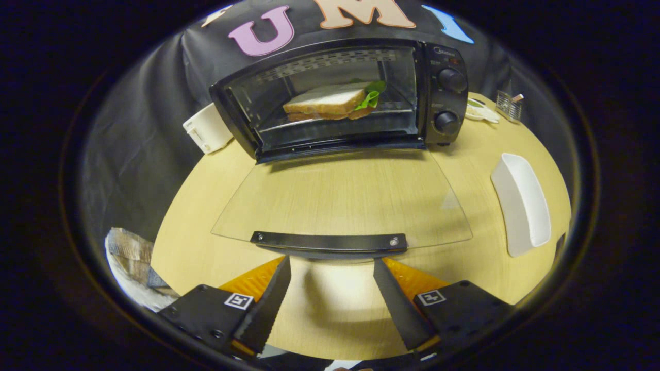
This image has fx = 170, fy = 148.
**Question:** For this image, determine the depth of the toaster oven located at (340, 95). Report lengths in cm. Use a full sentence.
**Answer:** Seen from the camera, the toaster oven located at (340, 95) lies at a depth of 16.2 cm.

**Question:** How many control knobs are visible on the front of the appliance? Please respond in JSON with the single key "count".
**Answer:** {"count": 3}

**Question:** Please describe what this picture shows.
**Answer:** A fisheye view shows a two-jawed gripper in front of an open black toaster oven holding a sandwich with leafy greens, set on a light table with a white tray to the right and colorful letters on the dark backdrop behind.

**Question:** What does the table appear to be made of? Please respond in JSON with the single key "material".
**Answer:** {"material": "wood"}

